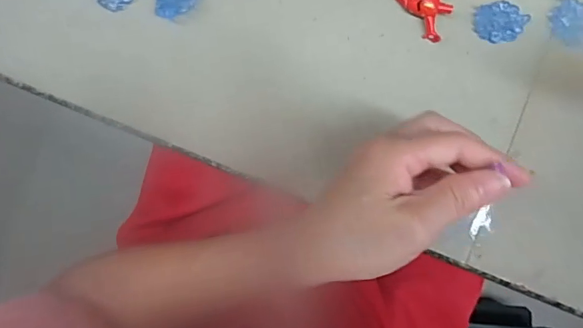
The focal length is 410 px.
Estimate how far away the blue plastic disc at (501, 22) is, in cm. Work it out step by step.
Edges: (472, 21), (529, 21)
Real size ≈ 4.4 cm
Apparent size = 529 − 472 = 57 px
Depth = focal length × real size / apparent size = 410 × 4.4 / 57 = 31.6 cm
